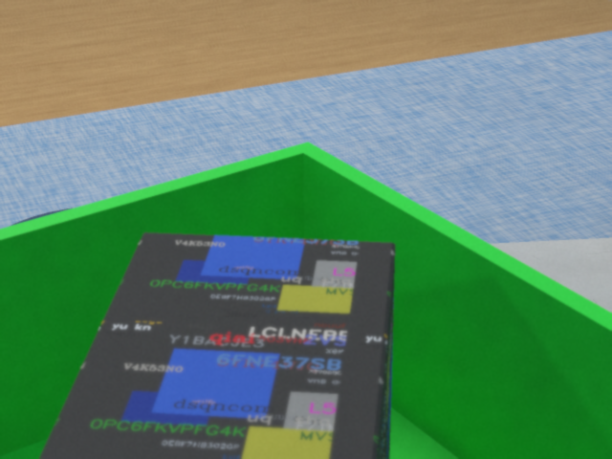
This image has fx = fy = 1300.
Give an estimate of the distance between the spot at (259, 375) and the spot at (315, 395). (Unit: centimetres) 1.4
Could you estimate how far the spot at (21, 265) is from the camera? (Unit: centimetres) 37.7
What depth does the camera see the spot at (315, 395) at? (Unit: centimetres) 26.4
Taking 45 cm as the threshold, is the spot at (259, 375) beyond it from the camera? no
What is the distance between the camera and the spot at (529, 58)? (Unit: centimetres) 72.7
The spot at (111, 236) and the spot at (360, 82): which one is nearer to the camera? spot at (111, 236)
